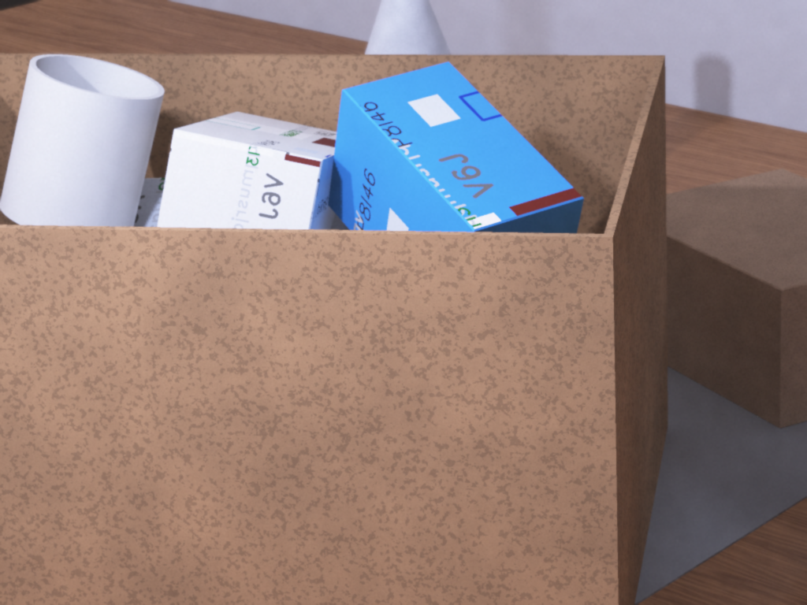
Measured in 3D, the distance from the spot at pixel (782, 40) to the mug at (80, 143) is three feet.
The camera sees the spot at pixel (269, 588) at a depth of four feet.
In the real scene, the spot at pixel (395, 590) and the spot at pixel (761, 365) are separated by one foot, point to point.
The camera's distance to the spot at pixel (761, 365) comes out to five feet.
